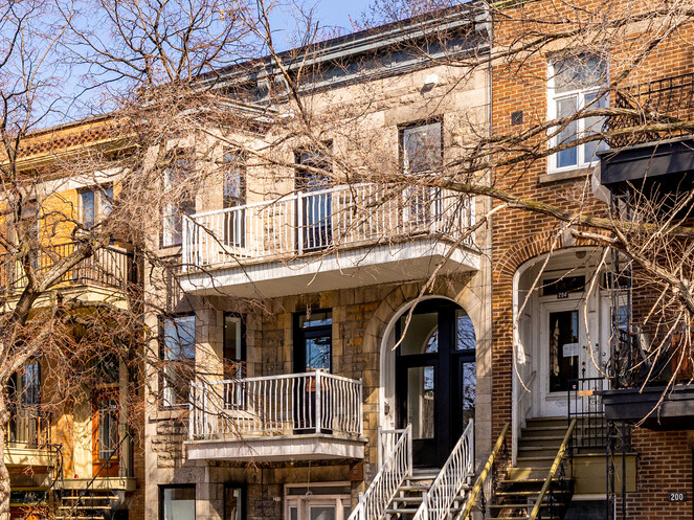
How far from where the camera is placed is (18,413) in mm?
22303

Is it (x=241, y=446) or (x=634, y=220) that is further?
(x=241, y=446)

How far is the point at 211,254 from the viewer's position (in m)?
21.3

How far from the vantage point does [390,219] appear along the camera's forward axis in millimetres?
18959

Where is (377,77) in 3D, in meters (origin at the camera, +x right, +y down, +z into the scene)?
(0.53, -3.20, 21.16)

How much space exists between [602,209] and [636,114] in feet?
20.6

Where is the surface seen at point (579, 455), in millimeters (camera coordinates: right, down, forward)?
(3580, 3018, 18427)

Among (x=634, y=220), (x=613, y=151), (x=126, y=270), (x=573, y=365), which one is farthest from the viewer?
(x=126, y=270)

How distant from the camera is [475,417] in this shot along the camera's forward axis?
1954 cm

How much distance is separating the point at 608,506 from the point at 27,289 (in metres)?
8.96

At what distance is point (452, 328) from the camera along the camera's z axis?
20975mm

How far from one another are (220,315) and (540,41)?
1127 centimetres

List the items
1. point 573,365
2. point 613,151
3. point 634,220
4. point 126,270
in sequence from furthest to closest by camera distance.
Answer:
point 126,270 → point 573,365 → point 634,220 → point 613,151

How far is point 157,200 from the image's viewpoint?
16640 millimetres

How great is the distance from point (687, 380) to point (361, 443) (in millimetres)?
6225

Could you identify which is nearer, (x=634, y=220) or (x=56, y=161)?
(x=634, y=220)

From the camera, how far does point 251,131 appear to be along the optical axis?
1924 centimetres

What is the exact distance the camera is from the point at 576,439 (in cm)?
1884

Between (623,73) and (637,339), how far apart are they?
216 inches

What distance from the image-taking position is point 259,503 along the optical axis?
2224 centimetres

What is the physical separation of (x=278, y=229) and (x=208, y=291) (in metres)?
1.69

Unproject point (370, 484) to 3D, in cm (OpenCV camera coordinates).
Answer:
(39, 377, 1991)

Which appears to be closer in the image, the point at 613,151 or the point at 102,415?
the point at 613,151
